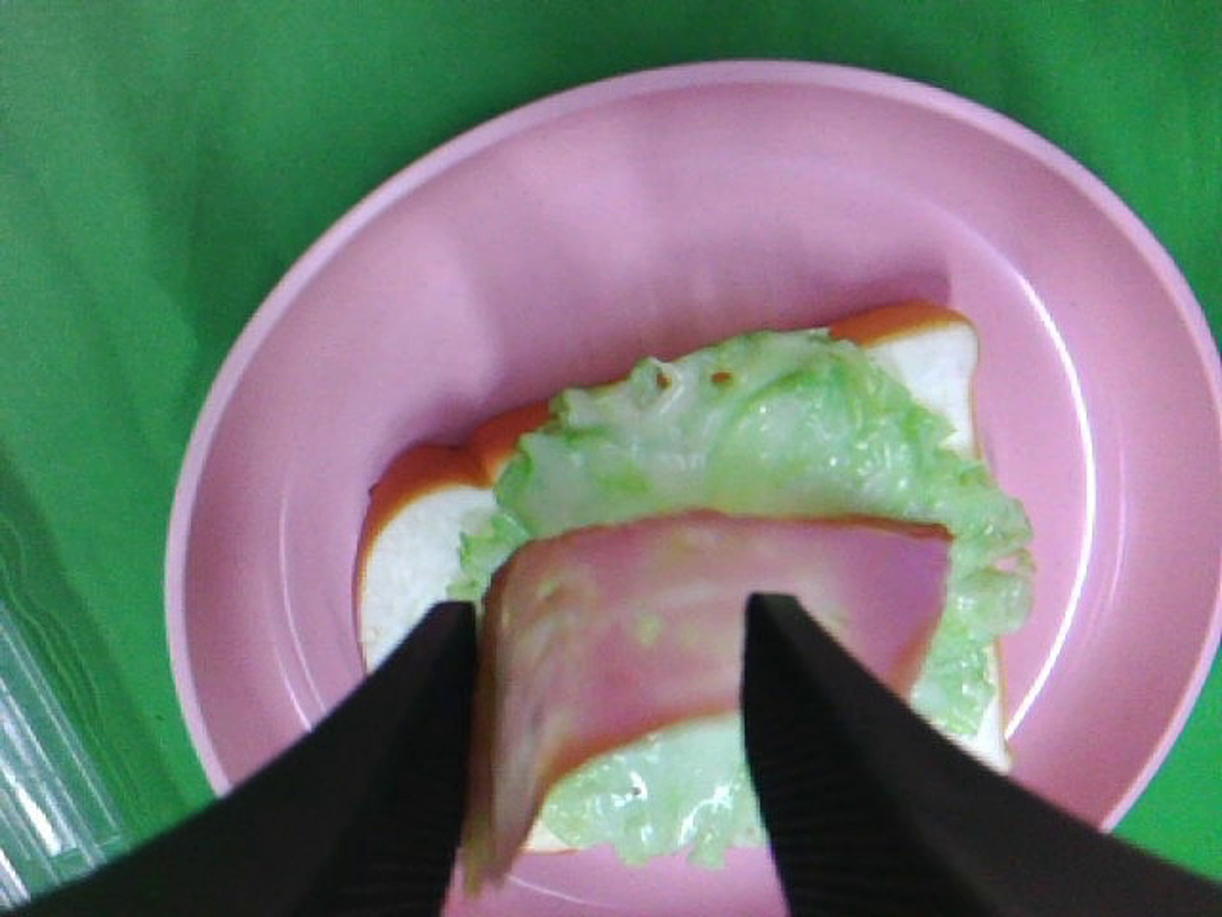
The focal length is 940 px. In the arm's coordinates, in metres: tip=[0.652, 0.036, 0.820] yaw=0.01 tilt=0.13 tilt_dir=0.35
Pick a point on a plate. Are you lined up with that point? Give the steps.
Plate: pixel (676, 209)
Where the gripper would land: (563, 489)
Error right in the picture ≈ 0.023 m
Error up in the picture ≈ 0.050 m
Picture right, in the arm's axes = (cos(yaw), sin(yaw)) = (cos(0.01), sin(0.01)) = (1.000, 0.010)
Picture up, in the arm's axes = (-sin(yaw), cos(yaw)) = (-0.010, 1.000)
Move = error right · picture right + error up · picture up = 0.023 · (1.000, 0.010) + 0.050 · (-0.010, 1.000) = (0.022, 0.050) m
Target = tip + move = (0.652, 0.036) + (0.022, 0.050) = (0.674, 0.086) m
Distance to move = √(0.022² + 0.050²) = 0.055 m
Lined up (within 0.02 m)? 0.055 ≥ 0.02, so no
